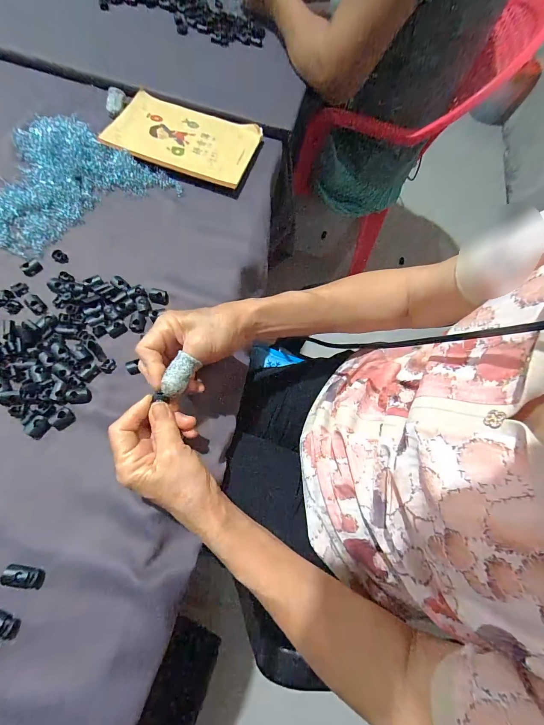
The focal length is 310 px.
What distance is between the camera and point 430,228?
130.0 cm

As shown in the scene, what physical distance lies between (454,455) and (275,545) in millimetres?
164

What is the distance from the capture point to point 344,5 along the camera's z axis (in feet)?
1.558

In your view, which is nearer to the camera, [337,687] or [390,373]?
[337,687]

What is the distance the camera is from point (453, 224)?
78.24 inches

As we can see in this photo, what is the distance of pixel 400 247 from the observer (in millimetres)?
1332

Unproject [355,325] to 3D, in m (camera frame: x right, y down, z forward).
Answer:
(0.100, -0.044, 0.375)

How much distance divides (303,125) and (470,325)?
578 millimetres

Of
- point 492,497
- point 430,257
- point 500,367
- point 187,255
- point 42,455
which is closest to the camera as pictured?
point 492,497

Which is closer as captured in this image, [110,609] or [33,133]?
[110,609]

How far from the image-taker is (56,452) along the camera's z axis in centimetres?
29.8

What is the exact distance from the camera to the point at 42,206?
400 millimetres

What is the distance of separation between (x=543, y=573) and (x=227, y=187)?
0.509 m

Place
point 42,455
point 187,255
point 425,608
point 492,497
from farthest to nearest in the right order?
1. point 187,255
2. point 42,455
3. point 425,608
4. point 492,497

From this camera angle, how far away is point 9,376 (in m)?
0.314

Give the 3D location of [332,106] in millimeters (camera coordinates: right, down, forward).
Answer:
(118, -494, 598)

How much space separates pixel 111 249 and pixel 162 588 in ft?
1.259

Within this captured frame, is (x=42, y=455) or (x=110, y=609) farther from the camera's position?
(x=42, y=455)

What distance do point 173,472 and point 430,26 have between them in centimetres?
79.0

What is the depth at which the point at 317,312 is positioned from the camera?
346 millimetres

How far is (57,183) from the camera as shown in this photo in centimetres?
40.9

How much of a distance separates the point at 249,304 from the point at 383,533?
0.255 m

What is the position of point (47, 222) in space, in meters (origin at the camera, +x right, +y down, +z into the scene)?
(-0.285, -0.179, 0.395)
